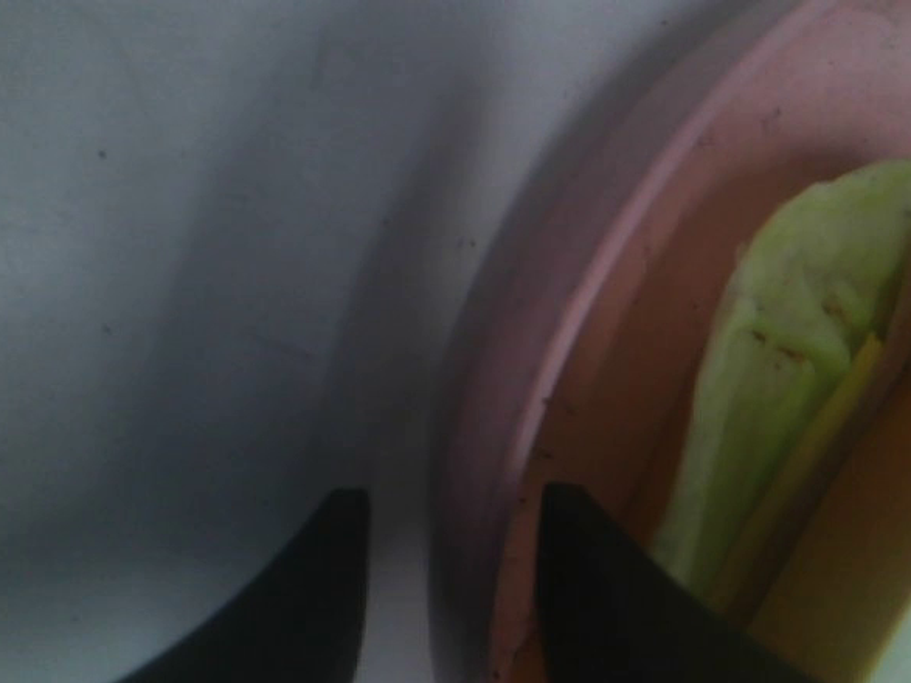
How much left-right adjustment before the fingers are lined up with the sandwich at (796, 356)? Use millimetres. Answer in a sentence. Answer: The horizontal offset in the image from the tool tip to the sandwich at (796, 356) is 61mm to the right.
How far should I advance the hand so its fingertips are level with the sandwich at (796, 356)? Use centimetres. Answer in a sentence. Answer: The axial distance from the jaws to the sandwich at (796, 356) is 2.6cm.
